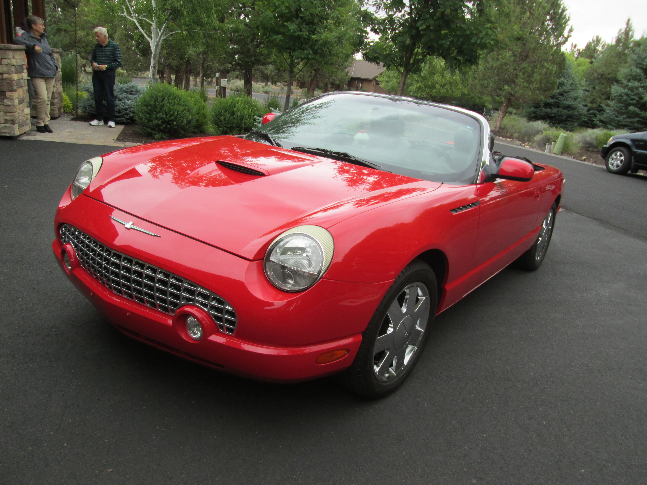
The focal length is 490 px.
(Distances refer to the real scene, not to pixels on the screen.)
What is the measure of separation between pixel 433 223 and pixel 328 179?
574mm

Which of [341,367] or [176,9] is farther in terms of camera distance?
[176,9]

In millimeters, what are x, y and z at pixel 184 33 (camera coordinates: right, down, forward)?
(-4668, -6992, 16438)

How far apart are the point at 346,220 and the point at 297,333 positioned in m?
0.52

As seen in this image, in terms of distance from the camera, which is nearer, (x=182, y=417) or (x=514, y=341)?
(x=182, y=417)

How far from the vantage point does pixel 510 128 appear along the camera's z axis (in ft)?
95.5

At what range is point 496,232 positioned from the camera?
3.21 metres

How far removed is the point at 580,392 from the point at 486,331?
0.75 metres

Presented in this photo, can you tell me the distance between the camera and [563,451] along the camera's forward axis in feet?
7.52

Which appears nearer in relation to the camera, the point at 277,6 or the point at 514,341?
the point at 514,341

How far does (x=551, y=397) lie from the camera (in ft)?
8.98

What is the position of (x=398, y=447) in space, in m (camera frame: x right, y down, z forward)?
(0.33, 0.91, 2.17)

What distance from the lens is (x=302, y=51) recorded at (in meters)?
14.8

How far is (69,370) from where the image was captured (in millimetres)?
2393

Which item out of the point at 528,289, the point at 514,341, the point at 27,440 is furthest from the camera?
the point at 528,289

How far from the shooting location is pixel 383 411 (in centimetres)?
241

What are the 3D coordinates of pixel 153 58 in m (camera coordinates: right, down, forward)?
(-5.43, -5.88, 15.70)

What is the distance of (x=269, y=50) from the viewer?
16656mm

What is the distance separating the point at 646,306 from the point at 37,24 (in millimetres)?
9812

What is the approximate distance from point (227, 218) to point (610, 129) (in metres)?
30.8

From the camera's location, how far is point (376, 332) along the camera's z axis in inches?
85.1

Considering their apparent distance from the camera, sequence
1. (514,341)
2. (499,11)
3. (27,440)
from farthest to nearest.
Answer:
(499,11)
(514,341)
(27,440)

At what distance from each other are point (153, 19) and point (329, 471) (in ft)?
53.1
